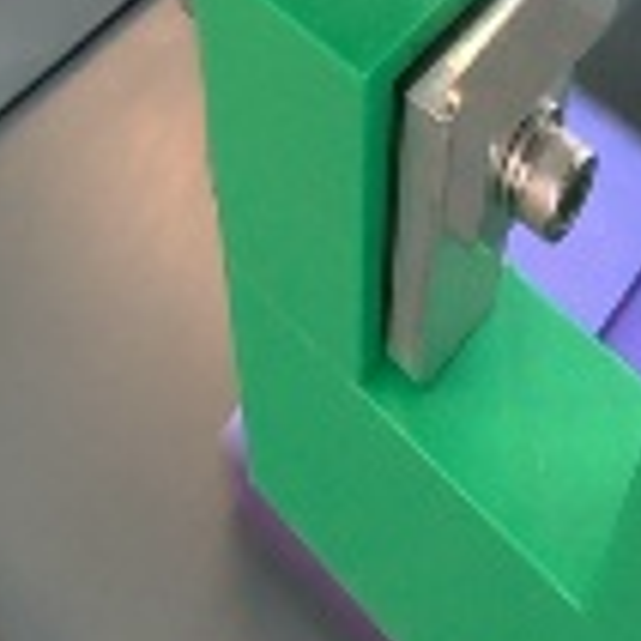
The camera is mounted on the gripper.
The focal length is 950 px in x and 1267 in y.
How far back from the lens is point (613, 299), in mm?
443 mm
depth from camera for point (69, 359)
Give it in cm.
48 cm
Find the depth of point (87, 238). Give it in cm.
52 cm
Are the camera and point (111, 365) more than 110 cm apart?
no
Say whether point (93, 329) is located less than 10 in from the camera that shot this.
no
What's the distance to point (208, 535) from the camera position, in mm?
438 mm
